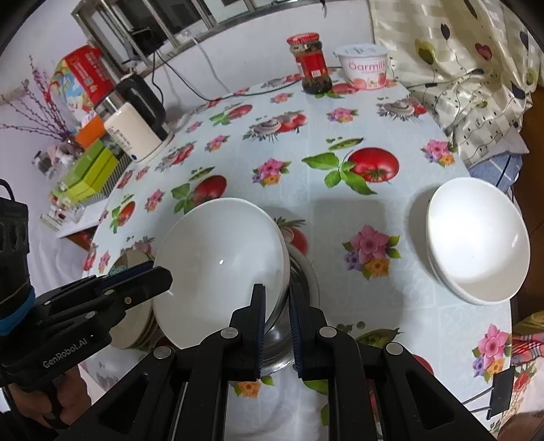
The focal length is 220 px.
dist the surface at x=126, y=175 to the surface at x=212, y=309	0.585 m.
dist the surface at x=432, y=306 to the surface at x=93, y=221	0.789 m.
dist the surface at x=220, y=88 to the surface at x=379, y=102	0.556 m.
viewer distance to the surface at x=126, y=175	0.540 m.
